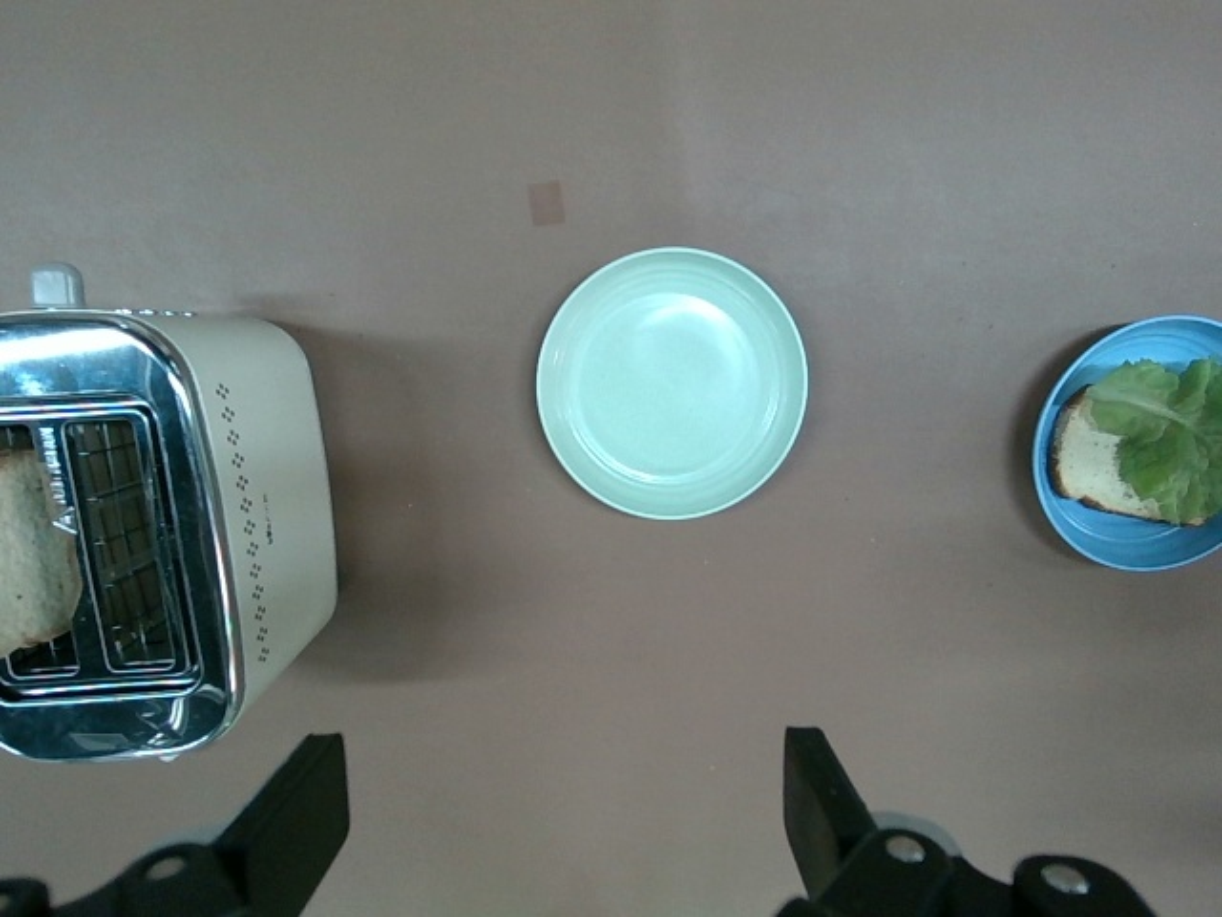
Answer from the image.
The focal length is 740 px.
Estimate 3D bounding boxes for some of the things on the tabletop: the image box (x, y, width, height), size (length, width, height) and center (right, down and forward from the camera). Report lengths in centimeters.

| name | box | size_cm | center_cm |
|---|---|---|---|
| light green plate | [537, 248, 271, 272] | [19.6, 19.4, 1.8] | [4.5, -5.5, 55.7] |

